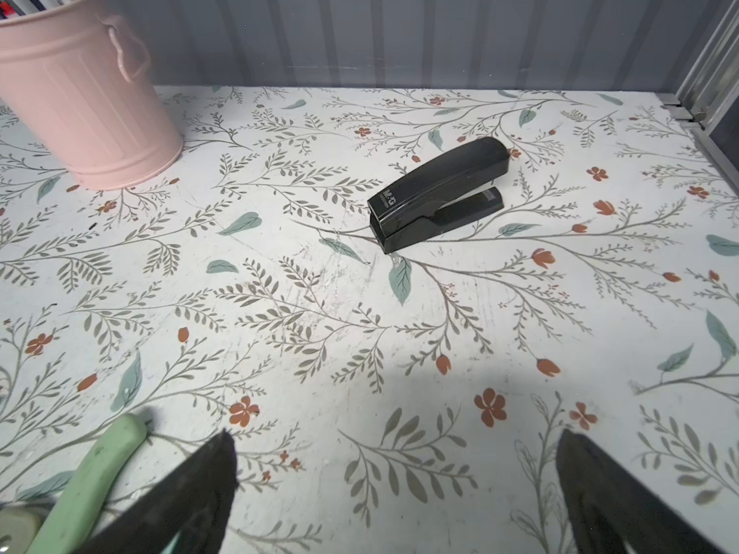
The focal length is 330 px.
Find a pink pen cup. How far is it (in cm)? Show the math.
Pixel: (60, 90)
Edges: (22, 121), (134, 33)
Apparent size = √((134 − 22)² + (121 − 33)²) = 142 px
True size ≈ 9.8 cm
Depth = focal length × true size / apparent size = 330 × 9.8 / 142 = 22.8 cm
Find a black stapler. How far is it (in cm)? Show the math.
Pixel: (439, 192)
Edges: (428, 161), (455, 228)
Apparent size = √((455 − 428)² + (228 − 161)²) = 72 px
True size ≈ 5.0 cm
Depth = focal length × true size / apparent size = 330 × 5.0 / 72 = 22.9 cm
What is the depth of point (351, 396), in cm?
17.8
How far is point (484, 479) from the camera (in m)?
0.154
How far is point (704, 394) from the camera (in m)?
0.176
